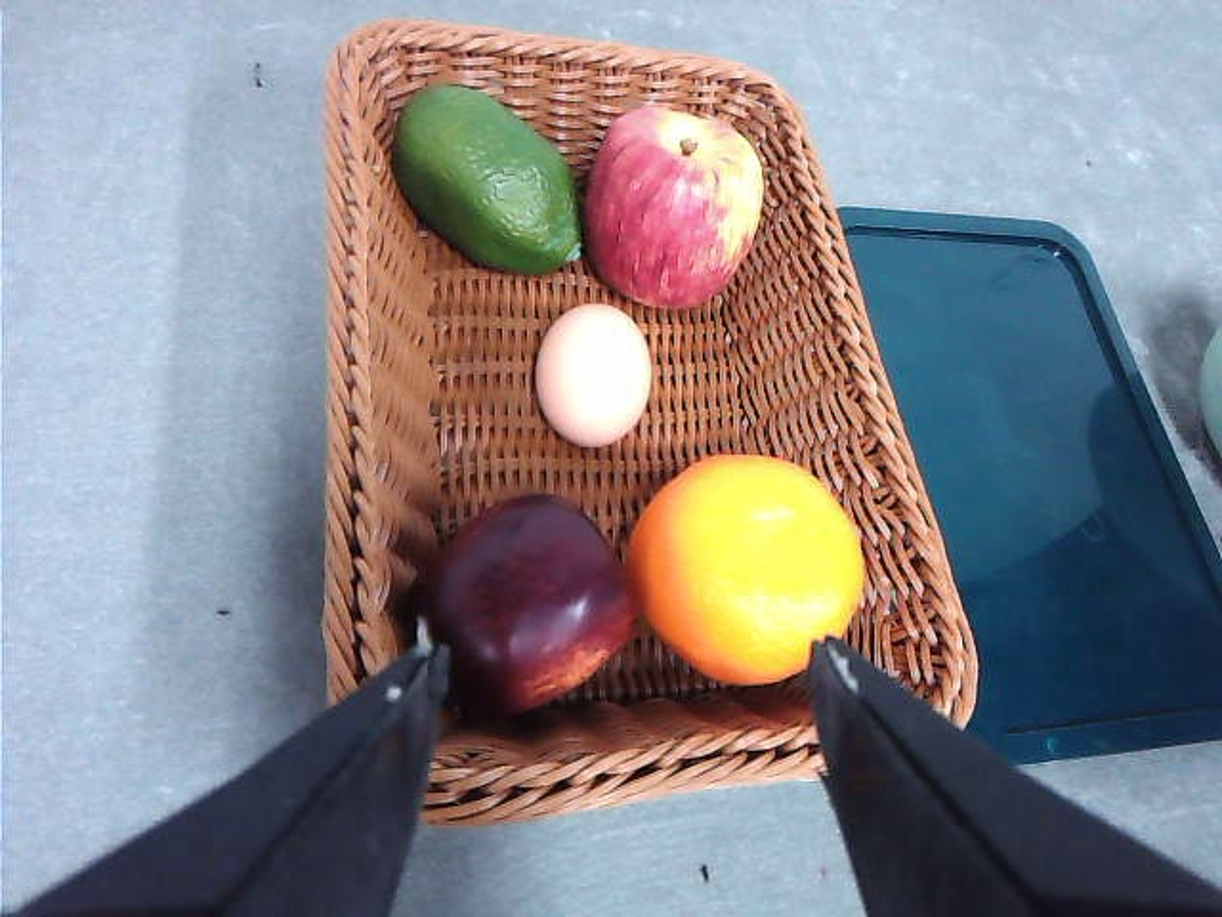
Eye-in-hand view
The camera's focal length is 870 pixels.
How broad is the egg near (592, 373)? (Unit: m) I'd put it at 0.043 meters.
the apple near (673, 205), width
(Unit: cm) I'd put it at 6.9 centimeters.
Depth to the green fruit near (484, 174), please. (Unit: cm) Somewhere near 32.3 centimeters.
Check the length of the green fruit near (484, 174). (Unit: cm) 8.4 centimeters end to end.
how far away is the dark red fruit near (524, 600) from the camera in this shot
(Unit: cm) 24.3 centimeters or so.
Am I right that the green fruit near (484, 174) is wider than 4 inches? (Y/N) N
